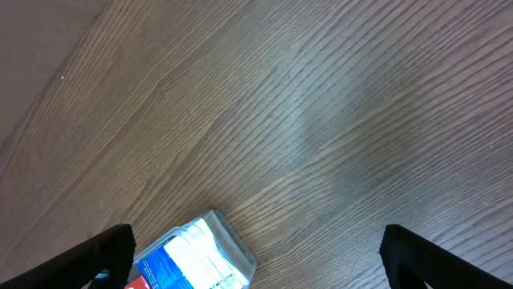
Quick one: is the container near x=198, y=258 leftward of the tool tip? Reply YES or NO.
YES
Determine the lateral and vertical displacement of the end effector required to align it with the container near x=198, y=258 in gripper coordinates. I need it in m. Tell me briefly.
Move 0.079 meters to the left and 0.223 meters down.
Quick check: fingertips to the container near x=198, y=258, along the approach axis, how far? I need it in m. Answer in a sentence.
The gripper's remaining advance to be level with the container near x=198, y=258 is 0.189 meters.
